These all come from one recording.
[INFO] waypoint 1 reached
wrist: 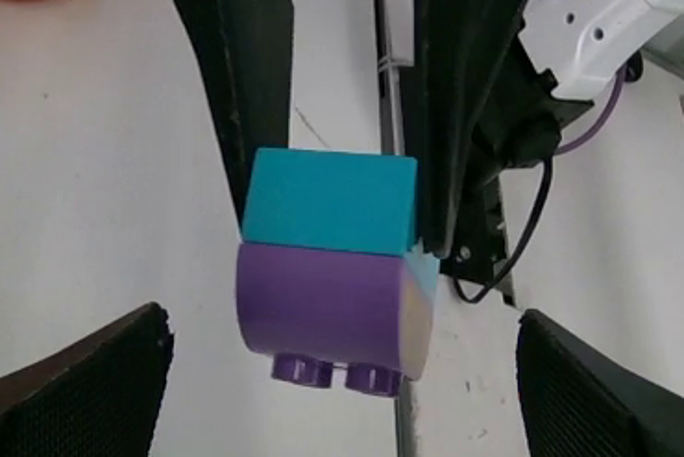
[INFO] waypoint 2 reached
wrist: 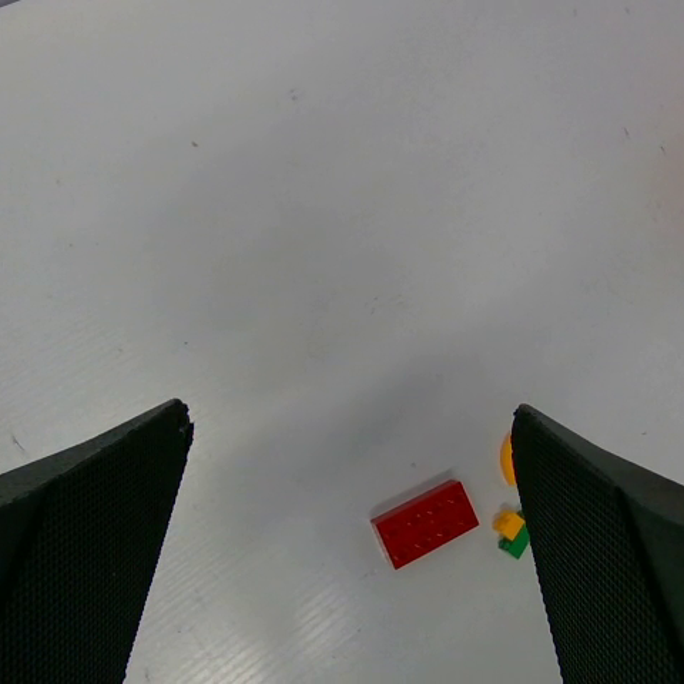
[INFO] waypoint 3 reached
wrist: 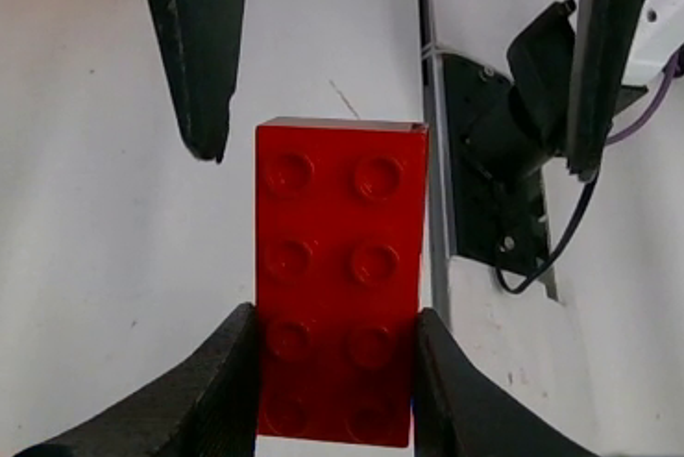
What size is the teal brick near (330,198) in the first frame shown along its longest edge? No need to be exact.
3 centimetres
